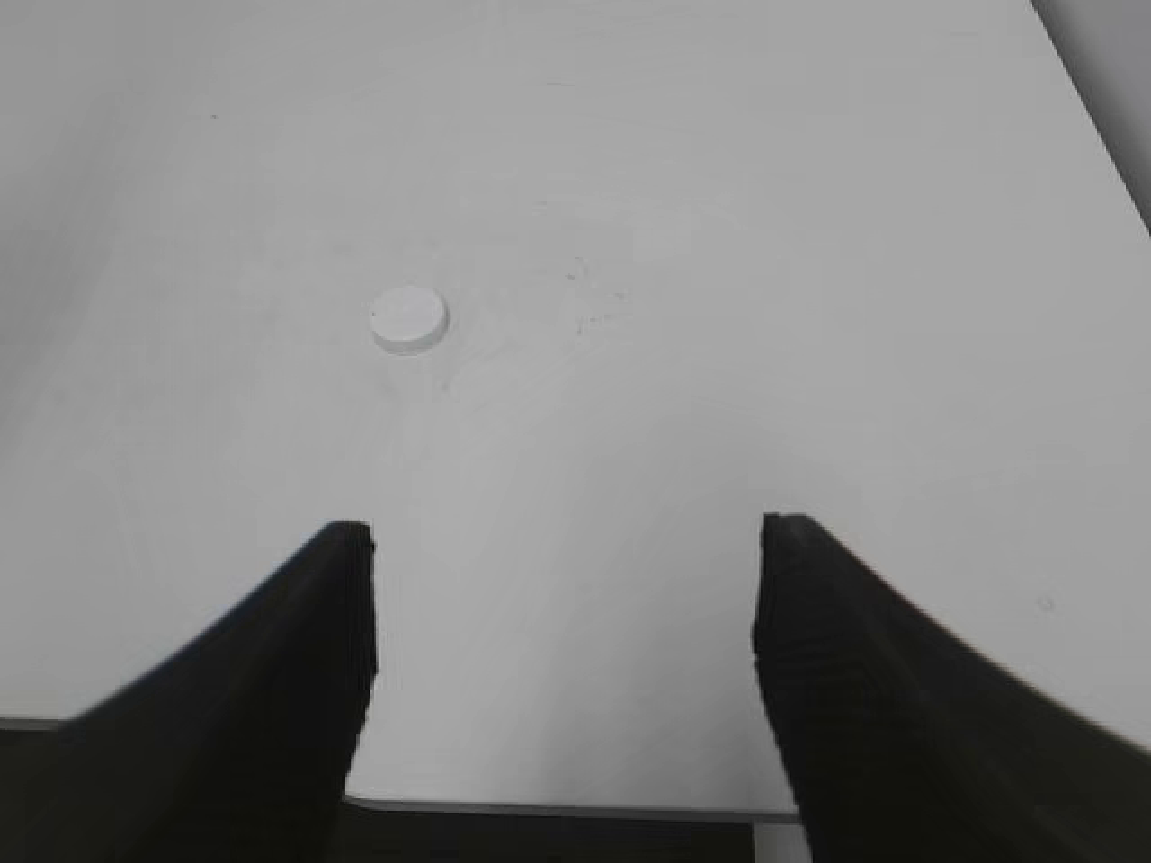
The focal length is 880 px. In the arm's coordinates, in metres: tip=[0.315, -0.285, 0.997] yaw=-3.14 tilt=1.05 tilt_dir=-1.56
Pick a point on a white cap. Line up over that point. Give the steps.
White cap: pixel (409, 315)
Spot straight below the gripper: (575, 862)
Error right in the image ≈ -0.083 m
Error up in the image ≈ 0.256 m
Image right, in the arm's axes = (cos(yaw), sin(yaw)) = (cos(-3.14), sin(-3.14)) = (-1.000, -0.002)
Image up, in the arm's axes = (-sin(yaw), cos(yaw)) = (0.002, -1.000)
Move = error right · image right + error up · image up = -0.083 · (-1.000, -0.002) + 0.256 · (0.002, -1.000) = (0.084, -0.256) m
Target = tip + move = (0.315, -0.285) + (0.084, -0.256) = (0.399, -0.541) m
Length of the move = √(0.084² + (-0.256)²) = 0.269 m
Already lined up (within 0.02 m)? 0.269 ≥ 0.02, so no
